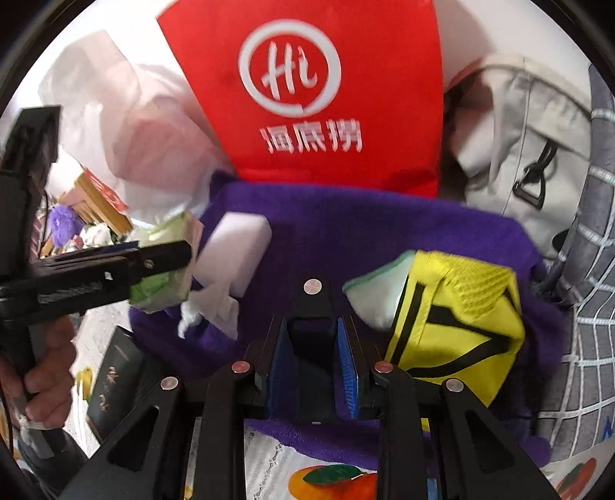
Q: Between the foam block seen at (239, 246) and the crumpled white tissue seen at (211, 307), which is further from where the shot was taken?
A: That would be the foam block.
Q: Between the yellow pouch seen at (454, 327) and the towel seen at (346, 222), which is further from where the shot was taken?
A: That would be the towel.
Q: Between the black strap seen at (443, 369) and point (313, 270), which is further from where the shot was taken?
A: That would be point (313, 270).
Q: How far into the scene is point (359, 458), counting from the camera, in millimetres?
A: Looks like 97 mm.
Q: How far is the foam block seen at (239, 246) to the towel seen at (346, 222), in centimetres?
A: ~10.2 cm
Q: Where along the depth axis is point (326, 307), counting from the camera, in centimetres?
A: Depth: 12.2 cm.
